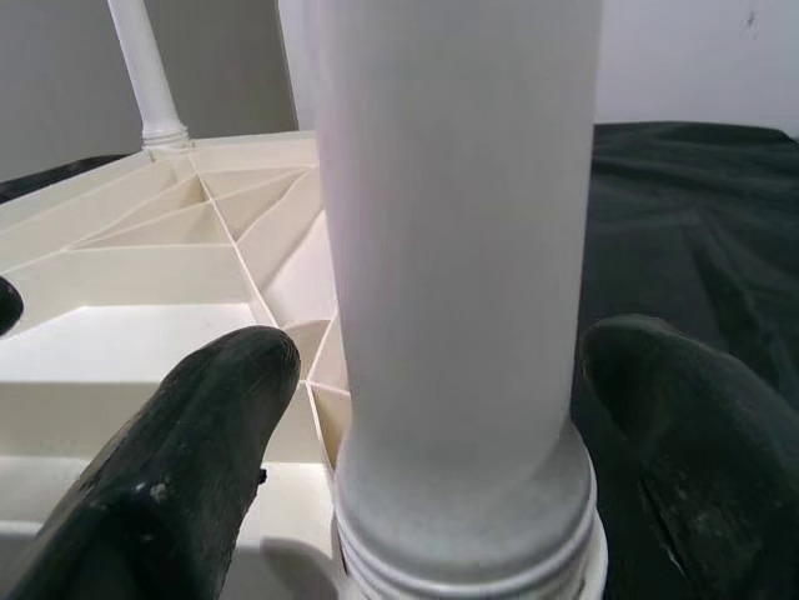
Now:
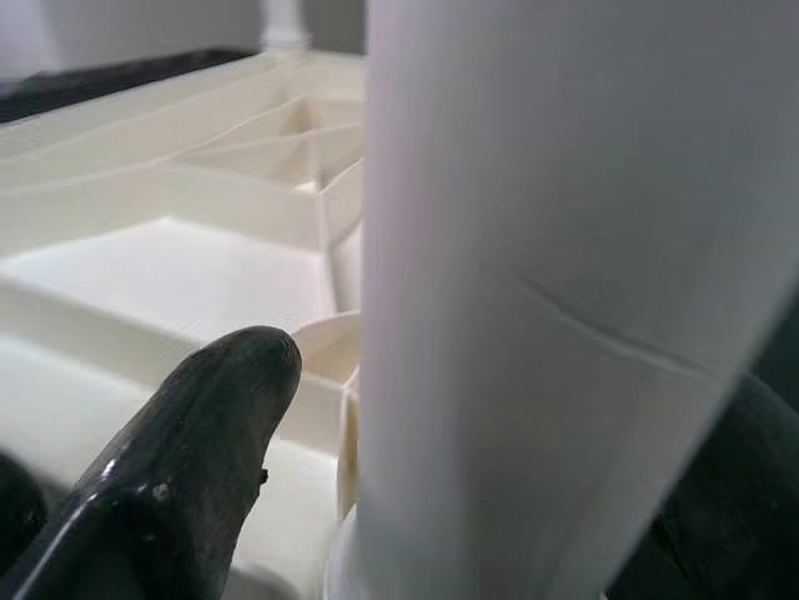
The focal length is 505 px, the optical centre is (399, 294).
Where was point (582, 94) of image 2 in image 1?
out of view
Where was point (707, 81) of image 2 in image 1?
out of view
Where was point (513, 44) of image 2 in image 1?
out of view
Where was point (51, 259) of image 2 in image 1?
out of view
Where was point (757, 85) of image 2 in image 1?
out of view
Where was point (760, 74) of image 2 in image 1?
out of view
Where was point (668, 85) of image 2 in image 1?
out of view
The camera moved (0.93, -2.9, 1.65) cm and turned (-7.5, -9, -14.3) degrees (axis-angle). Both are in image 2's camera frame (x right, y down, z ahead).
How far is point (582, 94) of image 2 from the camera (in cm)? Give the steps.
Match in image 1: out of view, so can't triangulate
Estimated depth ≈ 4.2 cm
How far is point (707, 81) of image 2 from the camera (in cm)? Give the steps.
Match in image 1: out of view, so can't triangulate
Estimated depth ≈ 4.1 cm
